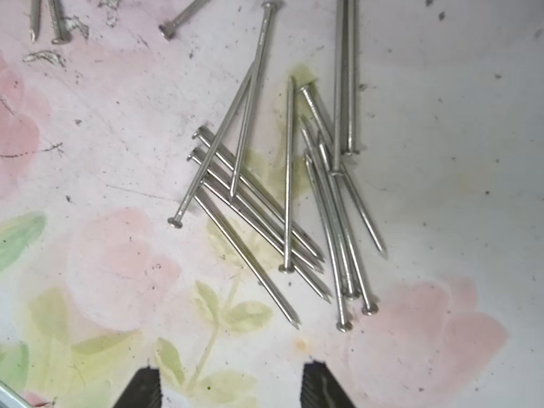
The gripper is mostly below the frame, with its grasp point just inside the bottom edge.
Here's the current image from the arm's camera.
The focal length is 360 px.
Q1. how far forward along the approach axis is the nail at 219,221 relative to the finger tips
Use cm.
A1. Approx. 7.3 cm.

